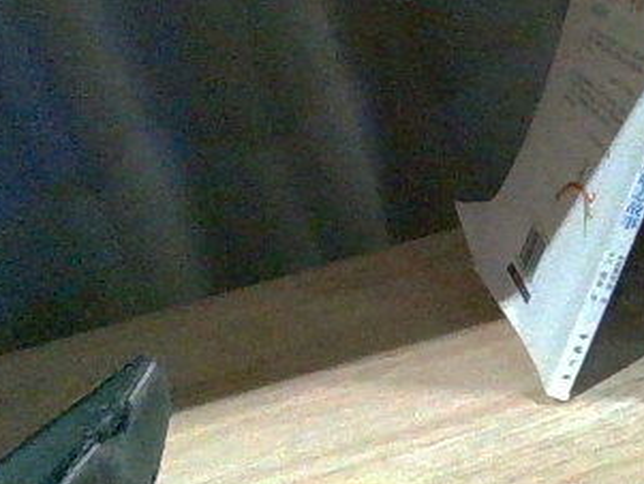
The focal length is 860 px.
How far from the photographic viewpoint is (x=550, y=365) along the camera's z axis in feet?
1.073

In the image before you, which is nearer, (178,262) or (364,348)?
(364,348)

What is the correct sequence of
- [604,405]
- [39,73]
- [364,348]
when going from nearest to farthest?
[604,405] → [364,348] → [39,73]

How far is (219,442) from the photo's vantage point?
38.0 cm

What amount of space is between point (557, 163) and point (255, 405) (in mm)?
175

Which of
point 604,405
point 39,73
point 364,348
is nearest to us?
point 604,405

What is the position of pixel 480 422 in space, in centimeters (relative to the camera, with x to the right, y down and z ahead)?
(6.2, 7.1, 33.2)

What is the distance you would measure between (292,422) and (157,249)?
0.254 m

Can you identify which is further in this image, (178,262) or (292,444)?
(178,262)

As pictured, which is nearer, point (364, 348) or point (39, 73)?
point (364, 348)

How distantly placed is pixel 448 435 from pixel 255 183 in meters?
0.289

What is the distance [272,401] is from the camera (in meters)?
0.397

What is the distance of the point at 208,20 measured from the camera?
1.770ft

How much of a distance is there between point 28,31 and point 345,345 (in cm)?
28.6

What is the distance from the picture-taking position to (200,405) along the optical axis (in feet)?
1.365

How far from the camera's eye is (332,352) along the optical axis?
423 mm

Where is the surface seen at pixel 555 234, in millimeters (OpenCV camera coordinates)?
(98, -3, 350)

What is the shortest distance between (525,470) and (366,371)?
0.113 meters

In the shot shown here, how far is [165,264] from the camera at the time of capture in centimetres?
60.2

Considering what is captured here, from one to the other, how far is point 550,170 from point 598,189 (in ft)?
0.180

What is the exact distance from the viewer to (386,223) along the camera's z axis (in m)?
0.592

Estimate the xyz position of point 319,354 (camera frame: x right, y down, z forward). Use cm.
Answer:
(0.0, 5.5, 42.8)

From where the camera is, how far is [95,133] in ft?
1.861
